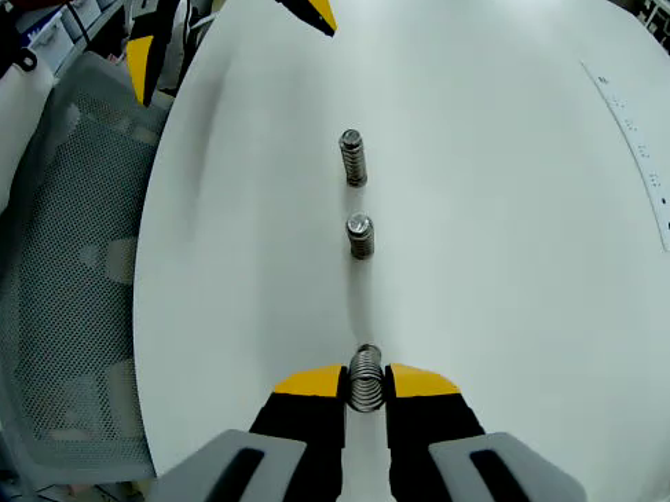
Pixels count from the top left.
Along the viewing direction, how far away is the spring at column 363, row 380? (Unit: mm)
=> 109
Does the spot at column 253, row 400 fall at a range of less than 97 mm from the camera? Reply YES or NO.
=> NO.
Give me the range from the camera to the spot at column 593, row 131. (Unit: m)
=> 0.210
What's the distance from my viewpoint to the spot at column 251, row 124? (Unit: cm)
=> 26.0
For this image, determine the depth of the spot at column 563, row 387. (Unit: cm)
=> 16.2
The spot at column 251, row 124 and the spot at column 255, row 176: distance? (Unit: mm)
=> 63
